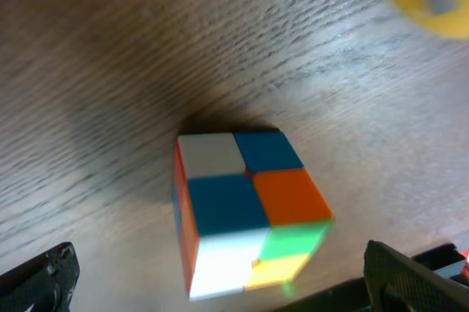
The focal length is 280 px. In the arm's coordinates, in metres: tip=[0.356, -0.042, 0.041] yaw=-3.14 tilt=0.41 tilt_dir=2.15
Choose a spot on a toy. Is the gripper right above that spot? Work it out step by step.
Toy: at (456, 18)
Going straight down, the gripper lands at: (213, 258)
Offset right in the picture ≈ 0.058 m
Offset up in the picture ≈ 0.070 m
Picture right, in the arm's axes = (cos(yaw), sin(yaw)) = (cos(-3.14), sin(-3.14)) = (-1.000, -0.002)
Picture up, in the arm's axes = (-sin(yaw), cos(yaw)) = (0.002, -1.000)
Move = offset right · picture right + offset up · picture up = 0.058 · (-1.000, -0.002) + 0.070 · (0.002, -1.000) = (-0.058, -0.070) m
Target = tip + move = (0.356, -0.042) + (-0.058, -0.070) = (0.298, -0.112) m
Distance to move = √((-0.058)² + (-0.070)²) = 0.091 m
Lined up (within 0.02 m)? 0.091 ≥ 0.02, so no
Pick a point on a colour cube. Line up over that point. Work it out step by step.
Colour cube: at (254, 213)
Going straight down, the gripper lands at: (213, 258)
Offset right in the picture ≈ 0.016 m
Offset up in the picture ≈ 0.012 m
Picture right, in the arm's axes = (cos(yaw), sin(yaw)) = (cos(-3.14), sin(-3.14)) = (-1.000, -0.002)
Picture up, in the arm's axes = (-sin(yaw), cos(yaw)) = (0.002, -1.000)
Move = offset right · picture right + offset up · picture up = 0.016 · (-1.000, -0.002) + 0.012 · (0.002, -1.000) = (-0.016, -0.012) m
Target = tip + move = (0.356, -0.042) + (-0.016, -0.012) = (0.340, -0.054) m
Distance to move = √((-0.016)² + (-0.012)²) = 0.02000 m
Lined up to begin with (within 0.02 m)? 0.02000 ≥ 0.02, so no
